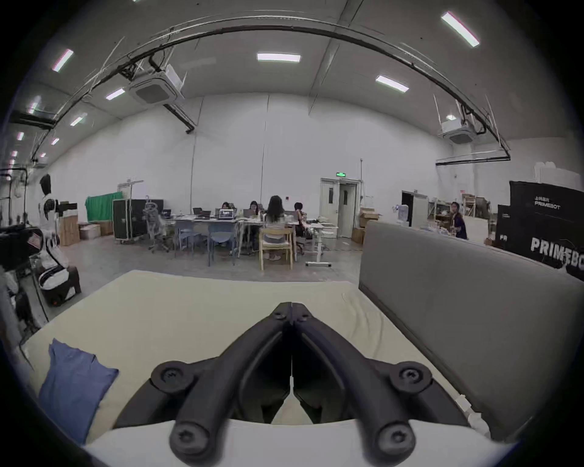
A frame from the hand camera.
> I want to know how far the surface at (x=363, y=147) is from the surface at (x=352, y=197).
Best guess: 186cm.
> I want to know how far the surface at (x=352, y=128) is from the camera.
About 518cm.
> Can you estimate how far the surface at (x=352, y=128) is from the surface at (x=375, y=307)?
Close to 621cm.
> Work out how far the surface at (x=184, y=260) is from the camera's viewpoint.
302cm, roughly.
